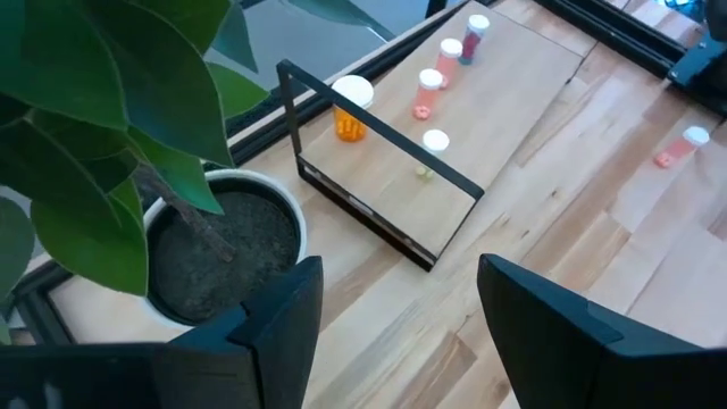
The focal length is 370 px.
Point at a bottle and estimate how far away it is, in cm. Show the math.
Location: (429, 77)
Endpoints: (422, 120), (432, 69)
Size in the image = √((432 − 422)² + (120 − 69)²) = 52 px
Physical size ≈ 6.4 cm
Distance from the camera = focal length × physical size ÷ size in the image = 370 × 6.4 ÷ 52 = 45.5 cm
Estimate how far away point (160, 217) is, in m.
0.293
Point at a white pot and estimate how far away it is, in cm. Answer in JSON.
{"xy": [256, 176], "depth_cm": 31.0}
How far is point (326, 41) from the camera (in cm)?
179.4
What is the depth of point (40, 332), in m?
0.354
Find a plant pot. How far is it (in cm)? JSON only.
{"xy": [200, 284], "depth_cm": 28.6}
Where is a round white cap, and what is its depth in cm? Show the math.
Location: (352, 85)
Endpoints: (340, 78), (373, 99)
Size in the image = √((373 − 340)² + (99 − 78)²) = 39 px
Physical size ≈ 4.4 cm
Distance from the camera = focal length × physical size ÷ size in the image = 370 × 4.4 ÷ 39 = 41.7 cm
